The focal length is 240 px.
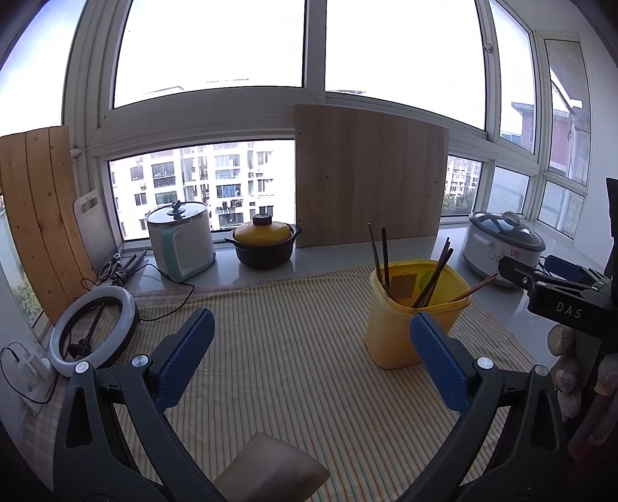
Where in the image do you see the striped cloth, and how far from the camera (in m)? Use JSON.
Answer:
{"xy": [290, 371], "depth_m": 0.324}

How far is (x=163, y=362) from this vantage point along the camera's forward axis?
67 millimetres

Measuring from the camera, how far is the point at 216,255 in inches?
25.32

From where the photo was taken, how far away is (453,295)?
321 mm

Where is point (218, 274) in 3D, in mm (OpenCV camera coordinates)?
(-226, 75, 559)

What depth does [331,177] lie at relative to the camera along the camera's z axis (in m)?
0.654

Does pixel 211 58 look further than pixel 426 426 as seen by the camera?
Yes

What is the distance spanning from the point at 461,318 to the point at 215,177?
2.477 ft

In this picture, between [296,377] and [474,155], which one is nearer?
[296,377]

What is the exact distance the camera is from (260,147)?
0.665 metres

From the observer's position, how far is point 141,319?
0.364m

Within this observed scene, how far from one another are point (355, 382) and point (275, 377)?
0.118 meters

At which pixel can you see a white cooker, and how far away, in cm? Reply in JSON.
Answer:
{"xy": [182, 239], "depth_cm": 47.9}

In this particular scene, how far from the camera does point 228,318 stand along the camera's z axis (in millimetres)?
417

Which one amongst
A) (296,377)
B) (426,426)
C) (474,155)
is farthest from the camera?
(474,155)

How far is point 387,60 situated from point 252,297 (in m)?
0.874

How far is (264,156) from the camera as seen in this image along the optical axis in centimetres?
67.8

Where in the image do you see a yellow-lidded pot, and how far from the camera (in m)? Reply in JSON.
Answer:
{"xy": [265, 245], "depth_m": 0.546}

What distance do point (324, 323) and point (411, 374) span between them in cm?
18.5

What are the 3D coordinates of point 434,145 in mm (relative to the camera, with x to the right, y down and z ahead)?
(436, -348, 700)

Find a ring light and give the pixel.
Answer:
(95, 324)
